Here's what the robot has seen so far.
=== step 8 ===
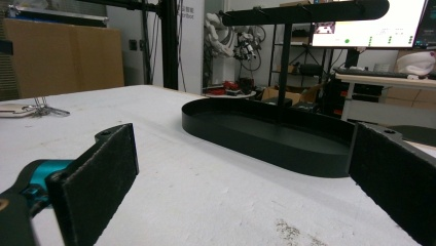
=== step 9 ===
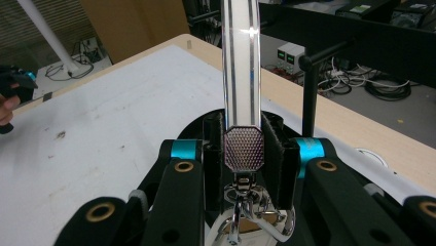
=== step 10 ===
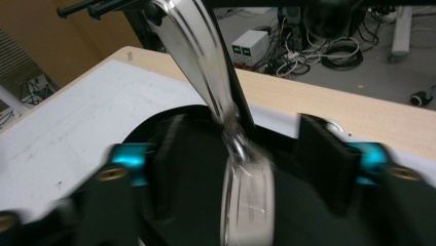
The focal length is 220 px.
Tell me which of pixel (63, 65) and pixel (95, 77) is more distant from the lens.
pixel (63, 65)
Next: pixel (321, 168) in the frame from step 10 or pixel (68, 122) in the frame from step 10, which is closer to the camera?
pixel (321, 168) in the frame from step 10
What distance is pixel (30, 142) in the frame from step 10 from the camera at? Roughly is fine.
approx. 0.4 meters
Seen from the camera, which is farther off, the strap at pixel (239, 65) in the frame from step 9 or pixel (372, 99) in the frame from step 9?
pixel (372, 99) in the frame from step 9
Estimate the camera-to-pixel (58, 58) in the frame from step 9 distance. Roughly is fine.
approx. 2.5 meters
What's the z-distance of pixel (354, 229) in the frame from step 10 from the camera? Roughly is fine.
approx. 0.2 meters
